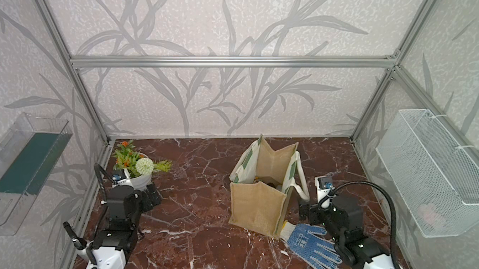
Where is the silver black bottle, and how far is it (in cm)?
(75, 238), 74.5 cm
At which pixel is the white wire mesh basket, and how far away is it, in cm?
(432, 189), 80.6 cm
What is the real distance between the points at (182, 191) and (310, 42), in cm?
73.2
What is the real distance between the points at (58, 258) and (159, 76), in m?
0.761
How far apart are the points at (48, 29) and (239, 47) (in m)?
0.635
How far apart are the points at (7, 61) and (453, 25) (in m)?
1.258
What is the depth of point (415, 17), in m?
0.853
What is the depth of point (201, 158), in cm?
116.0
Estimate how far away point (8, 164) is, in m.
0.706
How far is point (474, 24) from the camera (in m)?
0.699
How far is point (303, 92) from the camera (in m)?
1.094
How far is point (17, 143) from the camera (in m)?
0.740
